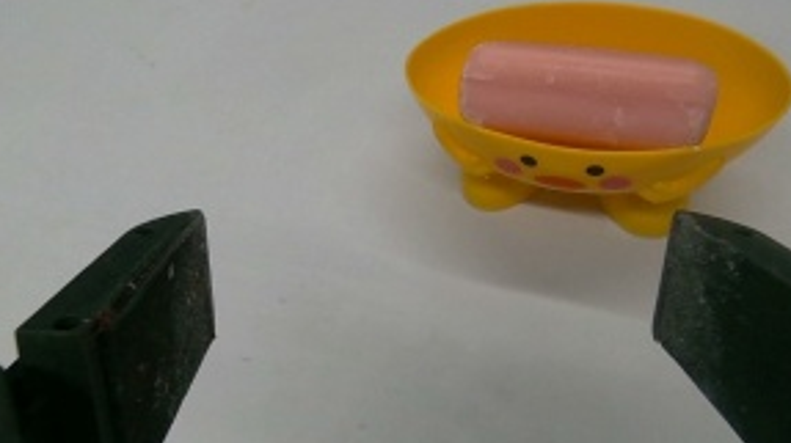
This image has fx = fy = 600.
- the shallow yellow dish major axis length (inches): 4.5
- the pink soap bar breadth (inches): 1.2
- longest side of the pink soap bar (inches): 3.0
